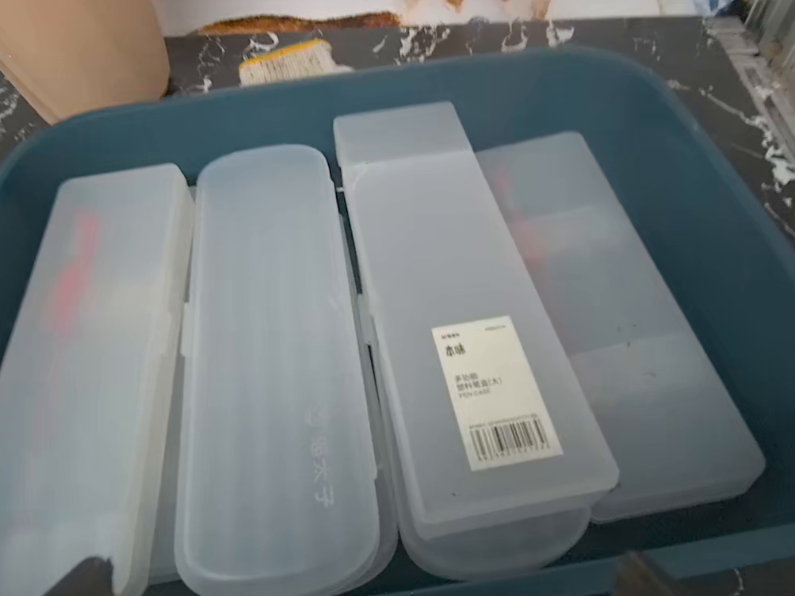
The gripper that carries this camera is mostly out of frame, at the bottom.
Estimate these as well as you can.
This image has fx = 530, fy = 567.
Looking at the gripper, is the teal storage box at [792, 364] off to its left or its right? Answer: right
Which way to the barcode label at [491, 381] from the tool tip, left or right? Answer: right
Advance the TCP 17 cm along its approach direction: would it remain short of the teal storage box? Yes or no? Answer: no
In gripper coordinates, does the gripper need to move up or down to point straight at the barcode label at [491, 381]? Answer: down
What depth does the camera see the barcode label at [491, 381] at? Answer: roughly 20.0 cm
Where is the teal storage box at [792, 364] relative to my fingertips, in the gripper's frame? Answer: 15.9 cm to the right, then 2.8 cm down, then 10.4 cm forward
